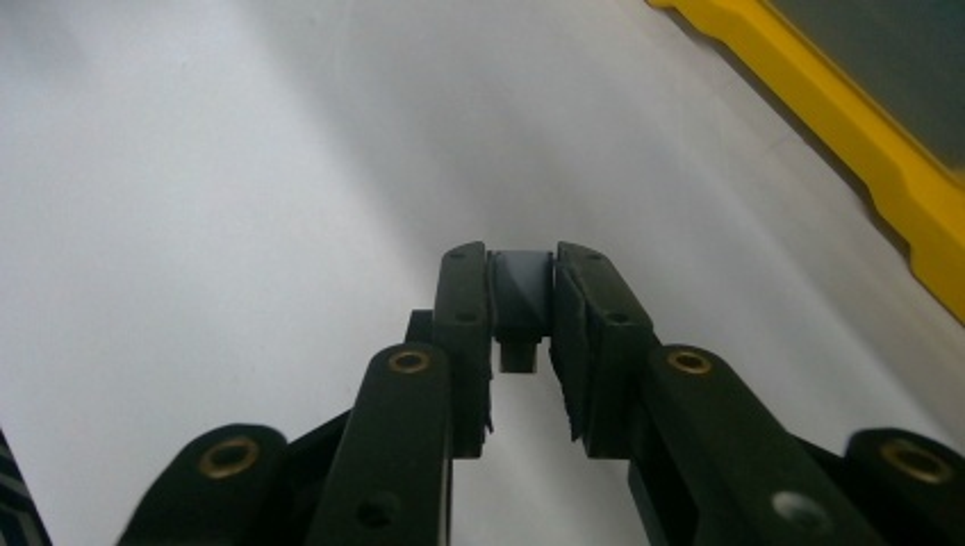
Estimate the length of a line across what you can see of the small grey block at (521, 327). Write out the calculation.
Real size ≈ 2.3 cm
Opposite edges: (521, 251), (521, 371)
Size in pixels = 371 - 251 = 120 px
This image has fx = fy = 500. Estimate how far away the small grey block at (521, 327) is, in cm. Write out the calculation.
Distance from the camera = focal length * real size / size in pixels = 500 * 2.3 / 120 = 9.6 cm
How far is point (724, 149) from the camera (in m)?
0.190
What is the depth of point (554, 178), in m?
0.186
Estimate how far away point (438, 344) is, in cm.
7.7
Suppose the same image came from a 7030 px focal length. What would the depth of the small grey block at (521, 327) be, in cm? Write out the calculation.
Distance from the camera = focal length * real size / size in pixels = 7030 * 2.3 / 120 = 134.7 cm
